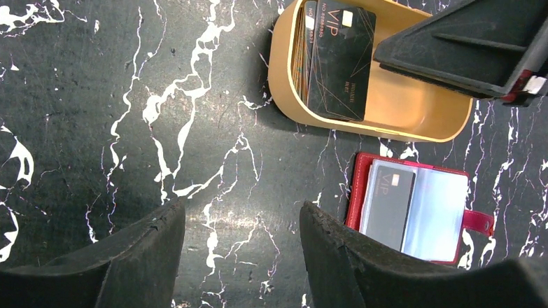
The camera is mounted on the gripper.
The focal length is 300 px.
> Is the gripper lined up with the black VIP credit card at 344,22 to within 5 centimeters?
No
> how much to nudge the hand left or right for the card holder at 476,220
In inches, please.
10.1 inches to the right, approximately.
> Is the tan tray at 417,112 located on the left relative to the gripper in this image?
No
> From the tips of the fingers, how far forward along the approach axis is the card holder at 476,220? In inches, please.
I'd say 3.4 inches.
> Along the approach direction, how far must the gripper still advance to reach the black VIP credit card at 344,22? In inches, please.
6.0 inches forward.
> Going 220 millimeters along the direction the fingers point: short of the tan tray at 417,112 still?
No
